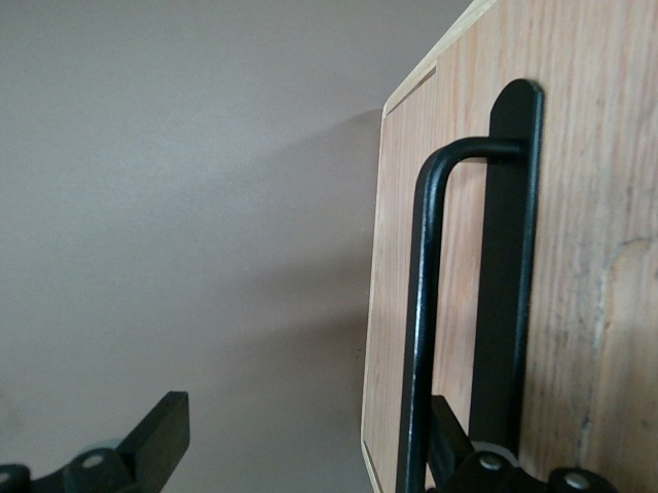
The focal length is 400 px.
* **depth of point (482, 409):** 15.7 cm
* **depth of point (275, 38):** 35.9 cm
* **depth of point (578, 242):** 11.5 cm
* **depth of point (518, 36):** 15.0 cm
* **depth of point (585, 358):** 11.1 cm
* **depth of point (581, 144):** 11.5 cm
* **point (269, 461) z distance from camera:** 40.0 cm
